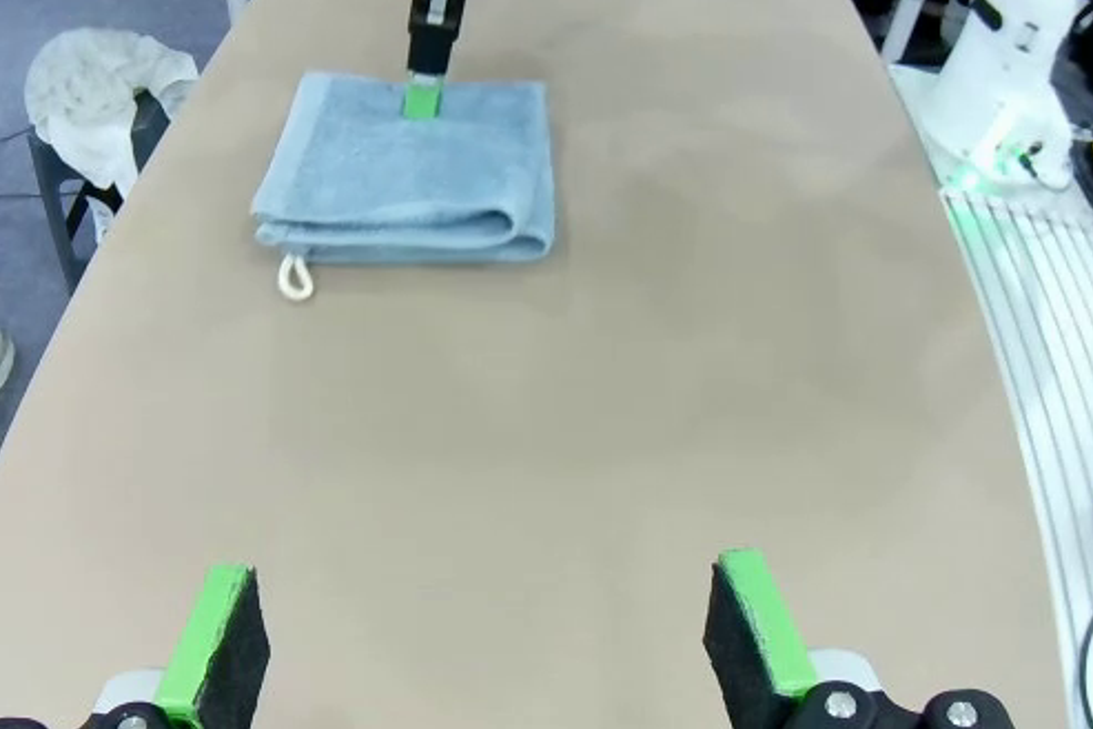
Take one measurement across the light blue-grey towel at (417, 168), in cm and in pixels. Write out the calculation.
Physical size ≈ 18.9 cm
Opposite edges: (269, 168), (550, 168)
Apparent size = 550 - 269 = 281 px
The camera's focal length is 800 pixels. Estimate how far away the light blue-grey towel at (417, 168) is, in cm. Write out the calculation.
Depth = focal length · physical size / apparent size = 800 · 18.9 / 281 = 53.8 cm
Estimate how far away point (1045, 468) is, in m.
0.573
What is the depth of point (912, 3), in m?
1.859
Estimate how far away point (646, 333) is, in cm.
46.2
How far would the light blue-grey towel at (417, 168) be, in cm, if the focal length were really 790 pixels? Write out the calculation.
Depth = focal length · physical size / apparent size = 790 · 18.9 / 281 = 53.1 cm
